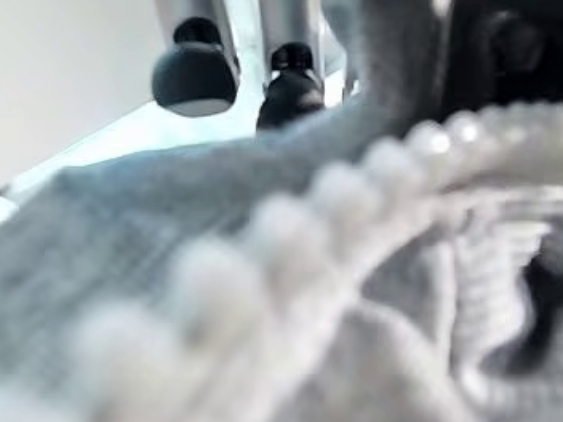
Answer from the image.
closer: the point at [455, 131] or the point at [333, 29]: The point at [455, 131]
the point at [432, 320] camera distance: 0.07 meters
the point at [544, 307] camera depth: 0.07 meters
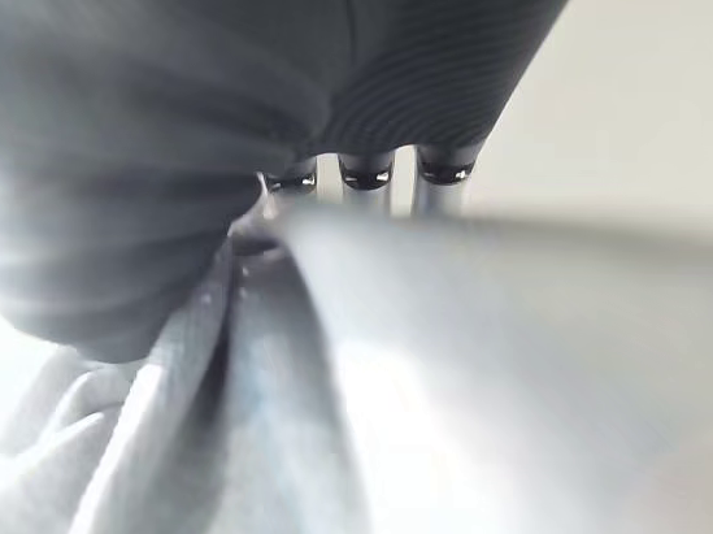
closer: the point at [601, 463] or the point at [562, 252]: The point at [601, 463]
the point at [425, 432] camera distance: 0.10 meters
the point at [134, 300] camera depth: 0.08 meters
